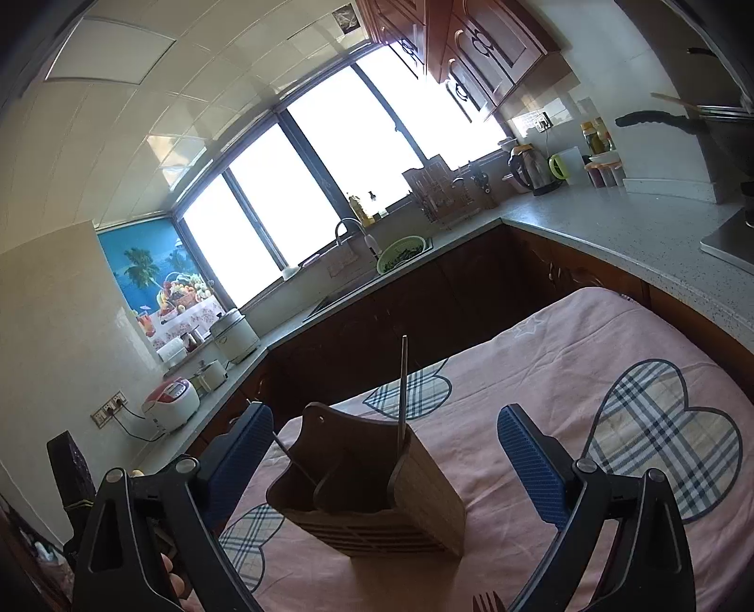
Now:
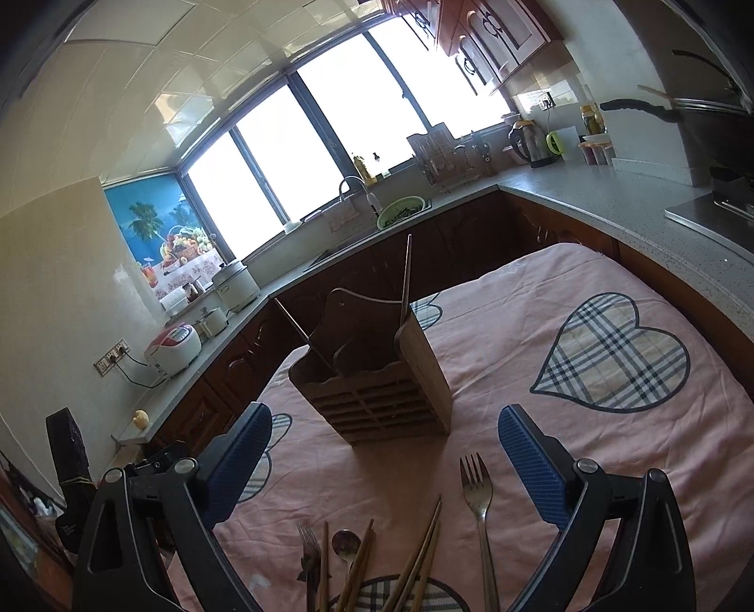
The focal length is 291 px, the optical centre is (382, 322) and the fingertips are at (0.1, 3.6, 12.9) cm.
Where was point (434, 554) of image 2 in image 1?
out of view
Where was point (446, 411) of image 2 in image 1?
[458, 533]
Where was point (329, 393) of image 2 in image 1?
[315, 523]
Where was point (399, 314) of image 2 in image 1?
[396, 437]
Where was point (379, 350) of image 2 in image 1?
[373, 474]
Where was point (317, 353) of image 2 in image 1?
[300, 469]
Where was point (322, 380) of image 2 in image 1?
[306, 510]
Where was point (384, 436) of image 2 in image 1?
[385, 555]
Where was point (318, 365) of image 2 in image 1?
[302, 483]
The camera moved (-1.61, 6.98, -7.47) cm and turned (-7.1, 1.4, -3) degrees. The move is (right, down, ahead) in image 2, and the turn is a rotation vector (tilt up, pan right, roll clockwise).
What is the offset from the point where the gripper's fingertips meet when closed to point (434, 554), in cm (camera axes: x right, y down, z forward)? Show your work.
In image 1: out of view, so can't triangulate
Estimated depth: about 18.0 cm
Right of the camera: about 4.3 cm
Down from the camera: about 19.2 cm
Offset = (right, down, depth) - fingertips = (4.3, 19.2, 18.0) - (0.1, 3.6, 12.9) = (4.2, 15.6, 5.1) cm
If I closed now, would that point be between the fingertips? no
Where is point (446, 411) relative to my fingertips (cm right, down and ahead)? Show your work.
In image 1: (458, 533)
Lens distortion: too large to triangulate
Estimated depth: about 30.3 cm
Right of the camera: about 7.0 cm
Down from the camera: about 9.8 cm
Offset = (right, down, depth) - fingertips = (7.0, 9.8, 30.3) - (0.1, 3.6, 12.9) = (6.9, 6.2, 17.4) cm
If I closed now, would that point be between the fingertips? no
